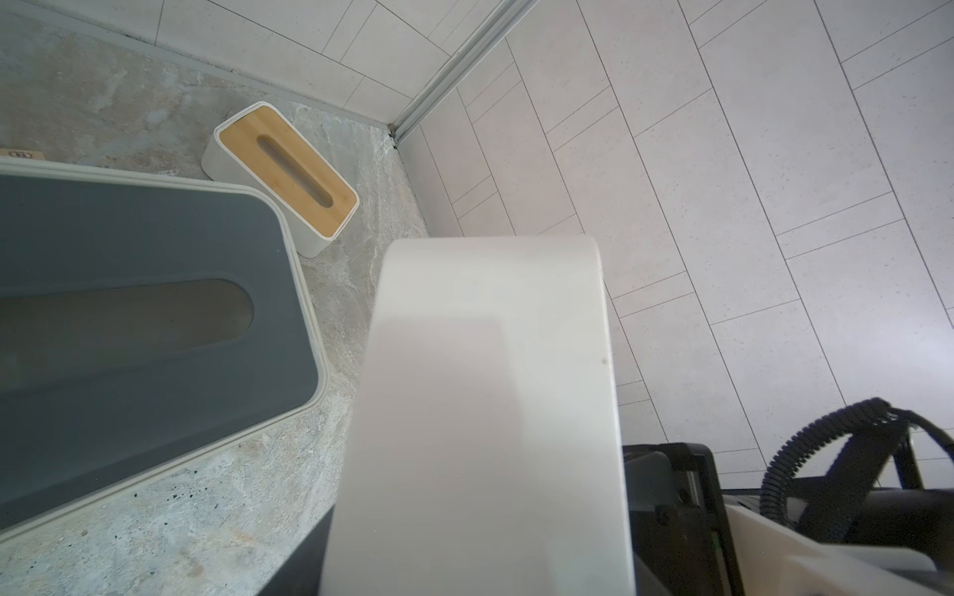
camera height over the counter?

Approx. 17.5 in.

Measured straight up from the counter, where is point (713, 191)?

Approx. 19.7 in.

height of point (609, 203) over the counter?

Approx. 14.1 in.

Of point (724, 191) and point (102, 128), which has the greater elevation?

Point (724, 191).

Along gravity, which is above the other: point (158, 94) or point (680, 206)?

Point (680, 206).

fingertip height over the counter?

Approx. 14.7 in.

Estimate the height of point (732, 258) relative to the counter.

Approx. 19.4 in.

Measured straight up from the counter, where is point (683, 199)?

Approx. 18.2 in.

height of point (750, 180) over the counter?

Approx. 21.5 in.

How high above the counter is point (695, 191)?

Approx. 18.9 in.

